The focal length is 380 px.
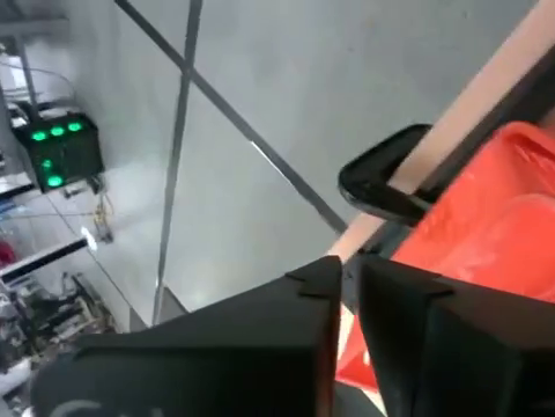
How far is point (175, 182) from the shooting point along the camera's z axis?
7.169 ft

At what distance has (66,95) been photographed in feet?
8.882

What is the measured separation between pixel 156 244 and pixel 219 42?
1664mm

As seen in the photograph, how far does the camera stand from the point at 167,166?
2125 millimetres

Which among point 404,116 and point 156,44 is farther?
point 156,44

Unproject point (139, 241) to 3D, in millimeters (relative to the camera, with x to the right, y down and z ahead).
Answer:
(-1033, 249, 2917)

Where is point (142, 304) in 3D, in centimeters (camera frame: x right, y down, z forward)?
(-122.7, 87.7, 354.0)

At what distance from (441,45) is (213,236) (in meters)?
1.538

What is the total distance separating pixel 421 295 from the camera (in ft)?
0.204

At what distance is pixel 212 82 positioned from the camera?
1.590 meters

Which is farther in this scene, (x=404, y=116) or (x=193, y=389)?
(x=404, y=116)

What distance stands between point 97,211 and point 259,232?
6.250ft

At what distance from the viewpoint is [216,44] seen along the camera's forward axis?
4.843 ft

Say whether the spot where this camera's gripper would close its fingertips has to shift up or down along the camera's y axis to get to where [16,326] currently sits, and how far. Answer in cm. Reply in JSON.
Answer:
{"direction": "down", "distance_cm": 113.7}

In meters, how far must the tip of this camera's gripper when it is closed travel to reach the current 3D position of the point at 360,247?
0.177

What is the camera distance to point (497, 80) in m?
0.175

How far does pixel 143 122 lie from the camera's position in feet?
6.873

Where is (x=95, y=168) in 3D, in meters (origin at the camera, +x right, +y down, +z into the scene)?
(-1.259, -0.277, 2.718)

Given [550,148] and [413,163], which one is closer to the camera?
[550,148]

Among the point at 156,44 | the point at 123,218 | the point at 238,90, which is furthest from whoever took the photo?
the point at 123,218

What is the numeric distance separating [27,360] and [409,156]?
4.759 m

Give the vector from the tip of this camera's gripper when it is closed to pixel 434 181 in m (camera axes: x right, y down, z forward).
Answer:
(0.071, -0.036, 0.103)

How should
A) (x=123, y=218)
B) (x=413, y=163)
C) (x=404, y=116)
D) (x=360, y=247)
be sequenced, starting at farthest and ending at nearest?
(x=123, y=218), (x=404, y=116), (x=360, y=247), (x=413, y=163)

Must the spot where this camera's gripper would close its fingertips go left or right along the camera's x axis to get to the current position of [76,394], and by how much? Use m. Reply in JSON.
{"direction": "left", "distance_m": 0.040}

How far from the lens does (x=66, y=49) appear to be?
7.891ft

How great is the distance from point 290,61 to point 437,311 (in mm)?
1304

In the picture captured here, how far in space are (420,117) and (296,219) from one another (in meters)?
0.677
